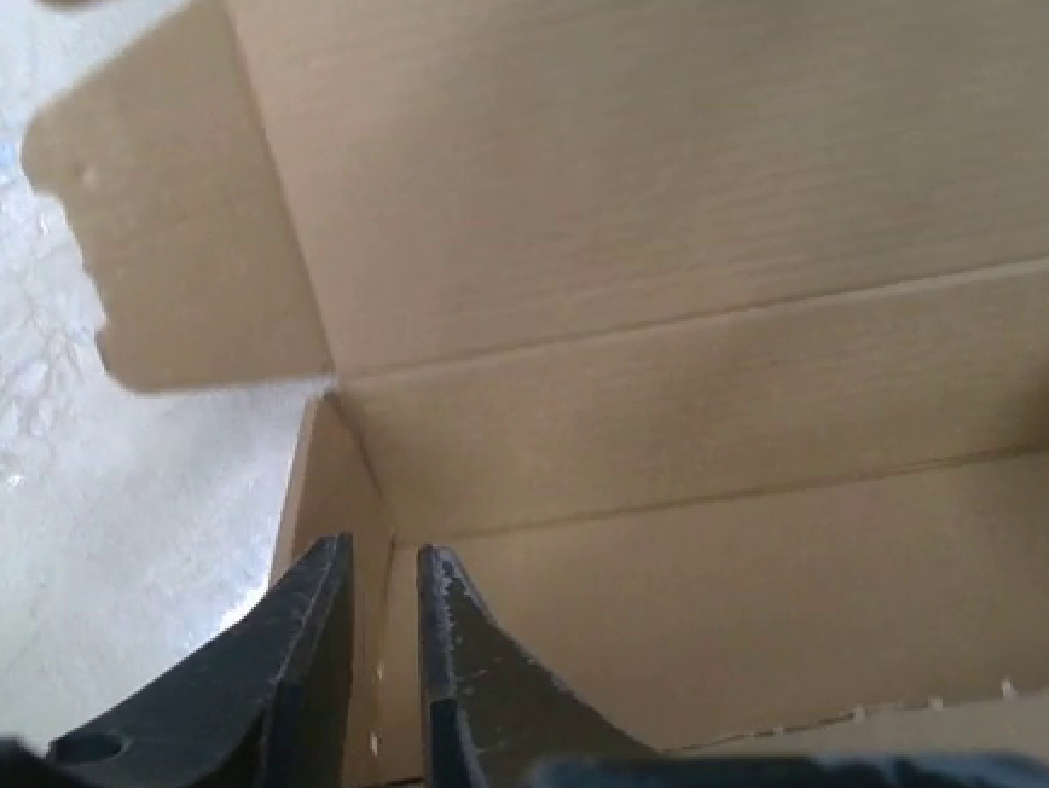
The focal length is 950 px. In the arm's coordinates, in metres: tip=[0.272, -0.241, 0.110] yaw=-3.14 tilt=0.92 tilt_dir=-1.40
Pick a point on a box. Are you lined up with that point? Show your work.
Box: pixel (692, 175)
Spot straight below the gripper: (470, 526)
Gap right in the picture ≈ 0.051 m
Gap up in the picture ≈ 0.073 m
Picture right, in the arm's axes = (cos(yaw), sin(yaw)) = (cos(-3.14), sin(-3.14)) = (-1.000, -0.002)
Picture up, in the arm's axes = (-sin(yaw), cos(yaw)) = (0.002, -1.000)
Move = gap right * picture right + gap up * picture up = 0.051 * (-1.000, -0.002) + 0.073 * (0.002, -1.000) = (-0.051, -0.073) m
Goal = tip + move = (0.272, -0.241) + (-0.051, -0.073) = (0.221, -0.314) m
Length of the move = sqrt((-0.051)^2 + (-0.073)^2) = 0.089 m
Lined up (within 0.02 m)? 0.089 >= 0.02, so no
